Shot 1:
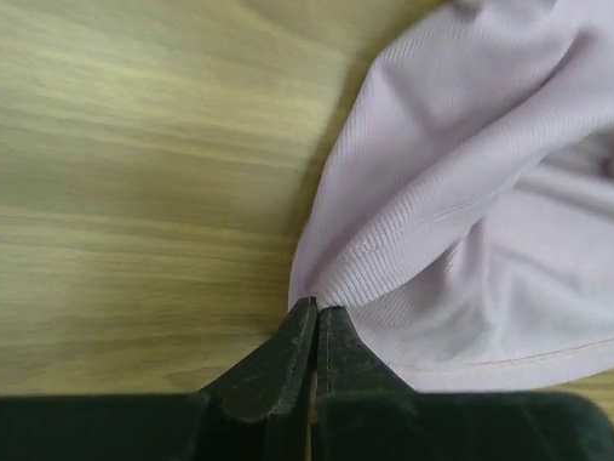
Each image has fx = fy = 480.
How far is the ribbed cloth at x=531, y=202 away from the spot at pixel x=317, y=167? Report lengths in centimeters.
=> 9.6 centimetres
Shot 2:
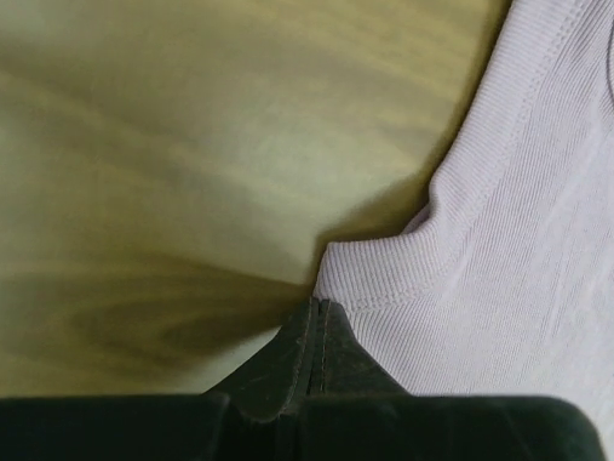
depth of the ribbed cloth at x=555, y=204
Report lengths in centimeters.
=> 18.3 centimetres
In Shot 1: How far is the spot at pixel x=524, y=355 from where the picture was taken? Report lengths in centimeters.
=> 21.1 centimetres
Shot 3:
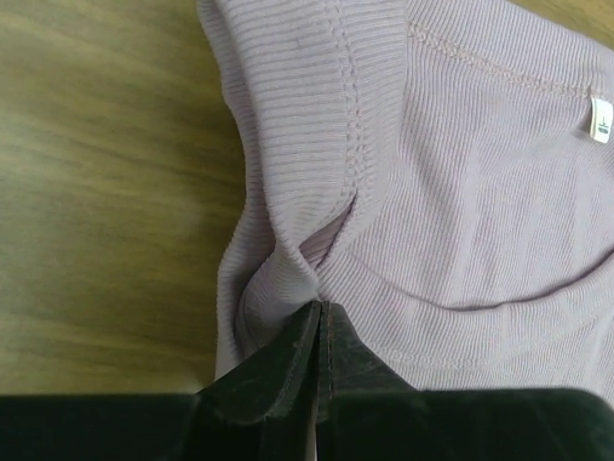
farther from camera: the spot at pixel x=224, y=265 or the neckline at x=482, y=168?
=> the neckline at x=482, y=168
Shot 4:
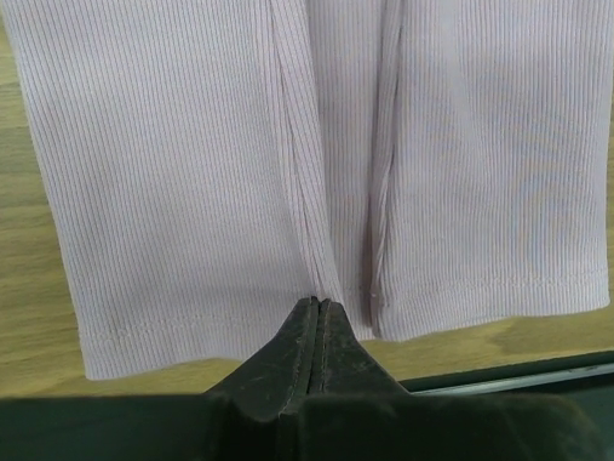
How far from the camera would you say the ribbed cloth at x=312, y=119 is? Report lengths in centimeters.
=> 15.2 centimetres
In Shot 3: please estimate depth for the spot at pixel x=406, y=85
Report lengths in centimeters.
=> 14.7 centimetres
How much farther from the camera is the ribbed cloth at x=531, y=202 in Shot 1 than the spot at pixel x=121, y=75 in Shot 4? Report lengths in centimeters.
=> 4.2 centimetres
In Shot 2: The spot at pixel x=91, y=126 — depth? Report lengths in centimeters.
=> 11.6 centimetres
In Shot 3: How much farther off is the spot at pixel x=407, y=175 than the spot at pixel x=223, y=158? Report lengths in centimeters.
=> 2.1 centimetres
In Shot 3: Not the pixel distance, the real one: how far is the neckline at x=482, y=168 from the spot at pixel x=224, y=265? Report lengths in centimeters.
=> 9.5 centimetres
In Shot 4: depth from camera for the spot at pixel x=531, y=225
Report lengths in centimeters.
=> 17.4 centimetres
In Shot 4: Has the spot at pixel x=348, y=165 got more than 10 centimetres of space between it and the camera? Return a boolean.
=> true
